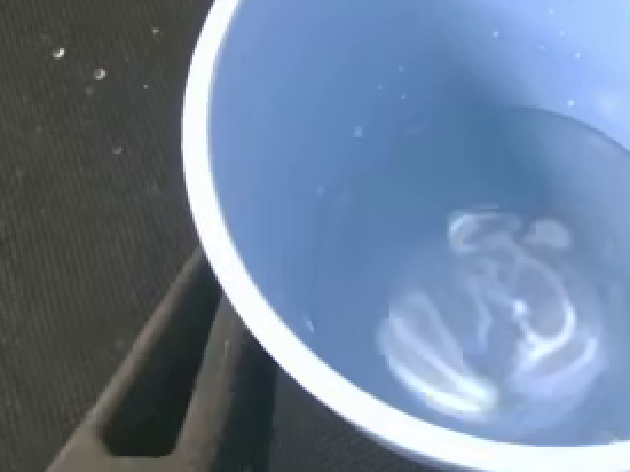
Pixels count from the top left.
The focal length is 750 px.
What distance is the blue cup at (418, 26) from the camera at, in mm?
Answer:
The camera is 119 mm from the blue cup at (418, 26).
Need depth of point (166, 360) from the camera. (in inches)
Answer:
Depth: 3.8 in.
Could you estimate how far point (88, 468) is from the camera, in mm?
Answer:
About 83 mm.
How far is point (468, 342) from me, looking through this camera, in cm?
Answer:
14.6 cm.
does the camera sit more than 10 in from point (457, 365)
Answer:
no
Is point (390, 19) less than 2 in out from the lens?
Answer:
no
